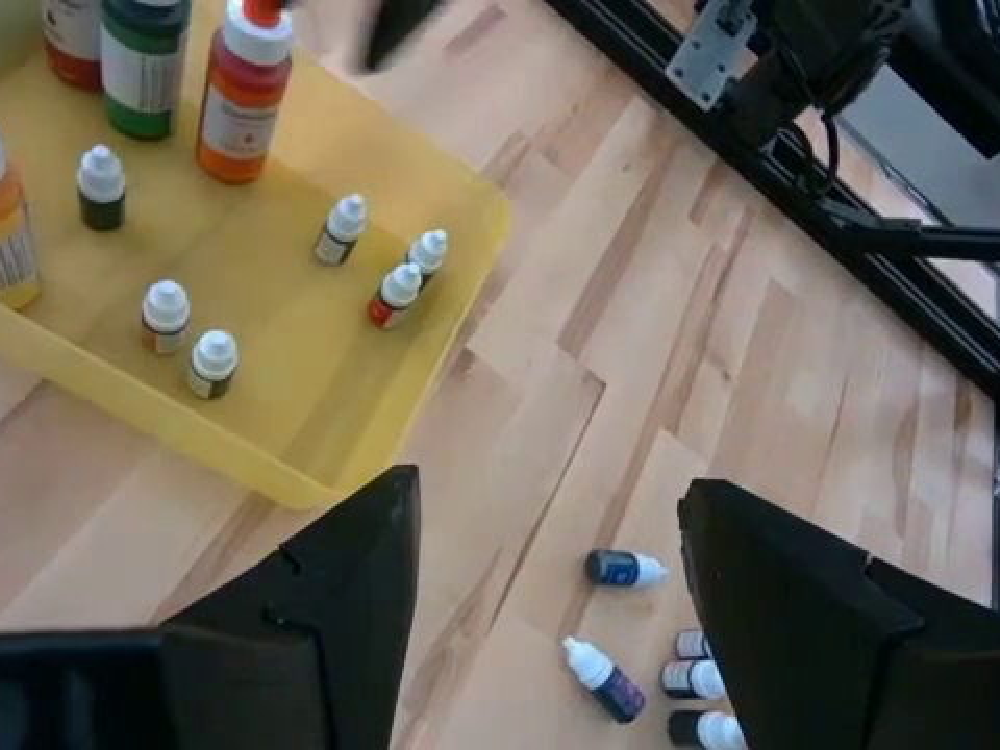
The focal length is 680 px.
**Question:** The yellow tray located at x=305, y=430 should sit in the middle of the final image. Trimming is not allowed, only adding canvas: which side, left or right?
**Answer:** left

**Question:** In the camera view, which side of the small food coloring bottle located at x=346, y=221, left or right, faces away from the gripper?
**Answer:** left

